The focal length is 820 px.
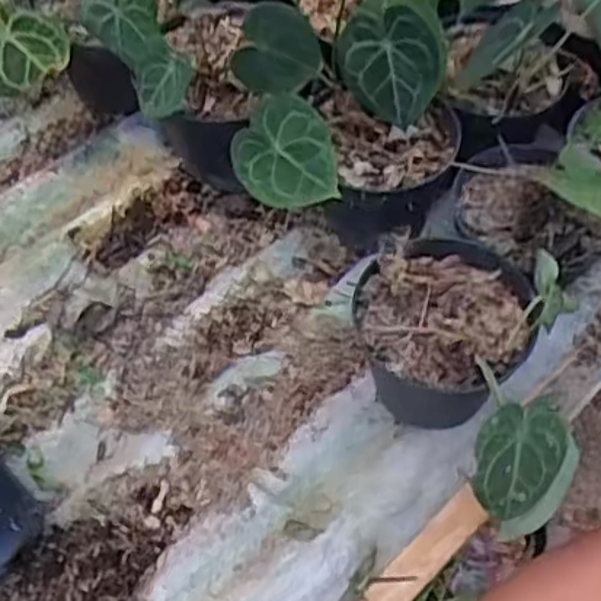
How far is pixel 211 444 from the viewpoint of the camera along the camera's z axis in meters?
0.62

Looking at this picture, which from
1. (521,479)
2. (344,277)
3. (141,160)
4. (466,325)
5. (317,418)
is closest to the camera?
(521,479)

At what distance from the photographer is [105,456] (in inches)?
25.54

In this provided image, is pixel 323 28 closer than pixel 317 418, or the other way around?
pixel 317 418

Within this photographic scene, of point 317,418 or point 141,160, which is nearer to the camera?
point 317,418

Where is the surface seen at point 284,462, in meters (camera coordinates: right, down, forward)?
(-0.012, 0.123, 0.620)

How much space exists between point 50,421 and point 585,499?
1.11 meters

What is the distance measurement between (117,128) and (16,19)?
0.14 meters

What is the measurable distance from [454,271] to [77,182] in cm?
39.4

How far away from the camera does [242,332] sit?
0.69 meters

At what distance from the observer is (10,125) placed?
855 mm

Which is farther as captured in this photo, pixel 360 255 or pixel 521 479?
pixel 360 255

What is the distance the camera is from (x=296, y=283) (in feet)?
2.37

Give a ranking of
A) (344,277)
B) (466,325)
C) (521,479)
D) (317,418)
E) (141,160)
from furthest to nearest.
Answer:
1. (141,160)
2. (344,277)
3. (317,418)
4. (466,325)
5. (521,479)

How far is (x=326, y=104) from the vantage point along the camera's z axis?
27.61 inches

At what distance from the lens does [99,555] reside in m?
0.58

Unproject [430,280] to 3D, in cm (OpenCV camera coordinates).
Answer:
(9.6, -1.5, 60.9)

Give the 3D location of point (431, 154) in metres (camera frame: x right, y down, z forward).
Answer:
(0.108, -0.119, 0.683)

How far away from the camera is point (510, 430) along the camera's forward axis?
50.1 centimetres

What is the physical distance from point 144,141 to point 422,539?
0.48 meters

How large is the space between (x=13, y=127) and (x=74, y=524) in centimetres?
44.0

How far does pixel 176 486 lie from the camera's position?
61.1 cm
